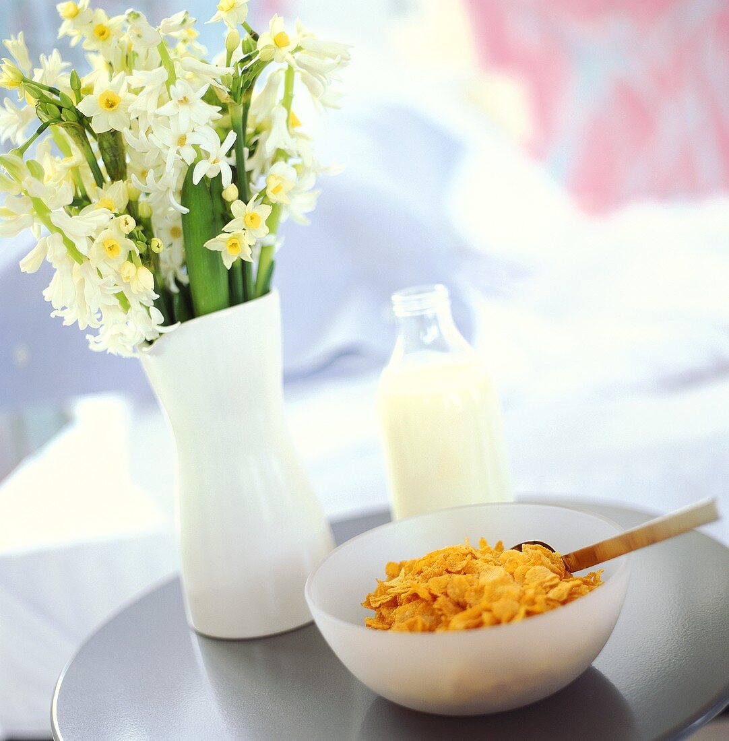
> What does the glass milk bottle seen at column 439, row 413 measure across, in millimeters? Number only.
79
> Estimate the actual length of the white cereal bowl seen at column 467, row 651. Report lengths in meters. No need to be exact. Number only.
0.15
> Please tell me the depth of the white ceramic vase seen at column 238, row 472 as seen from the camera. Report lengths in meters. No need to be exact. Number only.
0.83
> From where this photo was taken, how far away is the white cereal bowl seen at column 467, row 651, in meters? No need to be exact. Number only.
0.66
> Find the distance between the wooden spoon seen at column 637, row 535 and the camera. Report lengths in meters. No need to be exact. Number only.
0.72
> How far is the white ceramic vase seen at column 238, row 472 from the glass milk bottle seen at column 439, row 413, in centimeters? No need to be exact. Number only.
15
